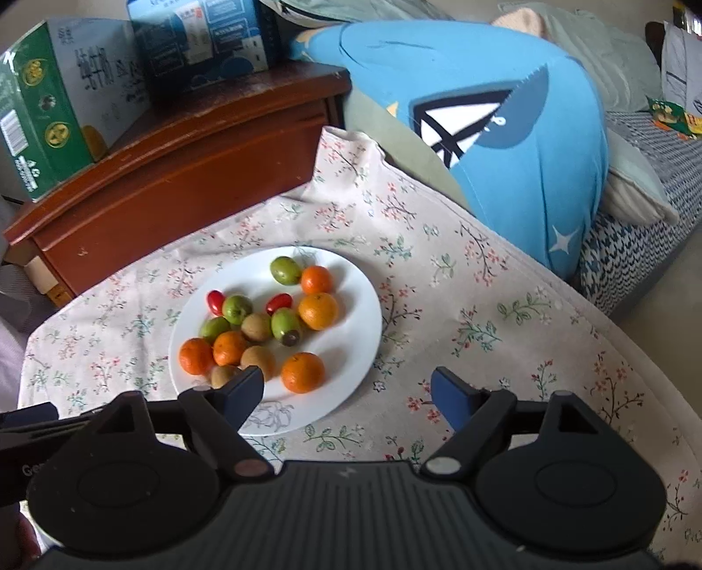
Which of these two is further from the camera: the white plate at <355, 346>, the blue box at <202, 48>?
The blue box.
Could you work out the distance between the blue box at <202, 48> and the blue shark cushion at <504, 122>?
51.7cm.
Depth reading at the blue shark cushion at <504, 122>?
16.9cm.
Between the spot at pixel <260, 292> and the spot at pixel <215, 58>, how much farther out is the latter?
8.3cm.
